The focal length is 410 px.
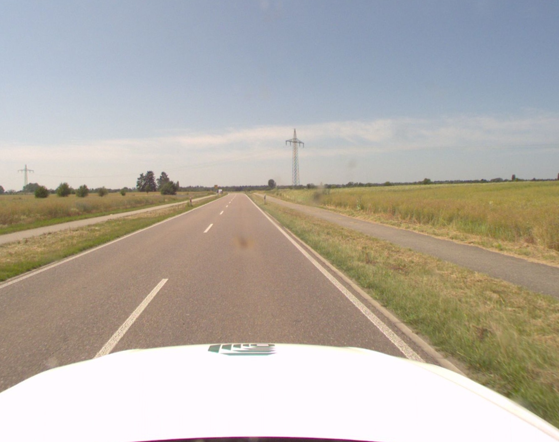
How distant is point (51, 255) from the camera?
9431 millimetres

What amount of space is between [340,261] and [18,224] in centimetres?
1988

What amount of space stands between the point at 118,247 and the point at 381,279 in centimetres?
745

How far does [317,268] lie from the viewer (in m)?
8.24

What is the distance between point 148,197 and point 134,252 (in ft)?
154

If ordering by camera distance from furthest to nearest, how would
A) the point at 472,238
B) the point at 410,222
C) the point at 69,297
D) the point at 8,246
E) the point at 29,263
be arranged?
1. the point at 410,222
2. the point at 472,238
3. the point at 8,246
4. the point at 29,263
5. the point at 69,297

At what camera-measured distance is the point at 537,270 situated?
9.52 m

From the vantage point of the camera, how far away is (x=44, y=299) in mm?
5699

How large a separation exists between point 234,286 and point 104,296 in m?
1.98

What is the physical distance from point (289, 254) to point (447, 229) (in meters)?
10.7

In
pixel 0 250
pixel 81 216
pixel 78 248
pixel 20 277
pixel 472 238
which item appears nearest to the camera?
pixel 20 277

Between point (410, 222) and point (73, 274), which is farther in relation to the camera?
point (410, 222)

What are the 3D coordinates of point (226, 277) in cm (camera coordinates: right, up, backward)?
(-97, -95, -718)

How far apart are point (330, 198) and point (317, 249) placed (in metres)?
31.5

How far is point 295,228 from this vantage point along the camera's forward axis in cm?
1573

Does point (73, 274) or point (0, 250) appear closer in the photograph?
point (73, 274)

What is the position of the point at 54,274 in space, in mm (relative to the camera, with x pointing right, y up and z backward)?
(-4311, -1019, -7477)

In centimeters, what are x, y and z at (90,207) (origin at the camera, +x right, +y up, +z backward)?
(-1602, 115, -3281)

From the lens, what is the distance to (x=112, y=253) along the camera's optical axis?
1009 cm

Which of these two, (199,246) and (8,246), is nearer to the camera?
(199,246)

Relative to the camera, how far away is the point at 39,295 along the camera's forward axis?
5823 mm

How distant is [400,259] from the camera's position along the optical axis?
914 centimetres

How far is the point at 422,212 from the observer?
72.7 feet
